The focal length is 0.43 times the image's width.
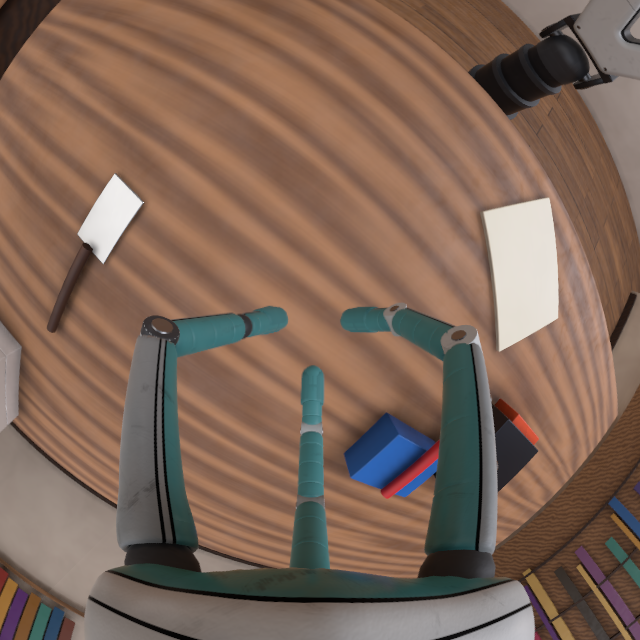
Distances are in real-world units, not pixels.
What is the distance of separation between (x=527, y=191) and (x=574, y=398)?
0.501m

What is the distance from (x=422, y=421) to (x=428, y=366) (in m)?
0.093

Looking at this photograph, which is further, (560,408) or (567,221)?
(560,408)

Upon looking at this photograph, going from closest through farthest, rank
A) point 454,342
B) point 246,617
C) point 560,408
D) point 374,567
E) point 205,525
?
1. point 246,617
2. point 454,342
3. point 205,525
4. point 560,408
5. point 374,567

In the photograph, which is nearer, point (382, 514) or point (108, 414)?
point (108, 414)

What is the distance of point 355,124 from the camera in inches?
9.54

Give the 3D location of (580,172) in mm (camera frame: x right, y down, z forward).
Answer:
(1810, -1025, 1108)

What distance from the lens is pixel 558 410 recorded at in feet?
1.424

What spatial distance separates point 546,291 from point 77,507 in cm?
264.6

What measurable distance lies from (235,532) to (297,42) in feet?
2.538

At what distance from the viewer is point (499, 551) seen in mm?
1386

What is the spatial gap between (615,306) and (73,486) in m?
4.811

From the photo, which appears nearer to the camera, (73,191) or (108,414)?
(73,191)

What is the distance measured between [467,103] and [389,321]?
33.2cm

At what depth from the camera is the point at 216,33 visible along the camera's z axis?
0.182 meters

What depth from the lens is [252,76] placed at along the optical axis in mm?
211

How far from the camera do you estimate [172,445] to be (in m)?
0.053

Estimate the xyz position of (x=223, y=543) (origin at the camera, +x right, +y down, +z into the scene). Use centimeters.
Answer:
(-20.3, 47.1, 42.5)

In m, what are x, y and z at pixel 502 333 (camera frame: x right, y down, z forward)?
(0.258, 0.019, 0.333)

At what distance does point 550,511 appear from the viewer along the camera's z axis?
1.278 metres

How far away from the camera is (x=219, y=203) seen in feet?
0.829

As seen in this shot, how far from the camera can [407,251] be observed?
29.1cm

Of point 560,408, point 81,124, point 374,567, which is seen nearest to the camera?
point 81,124
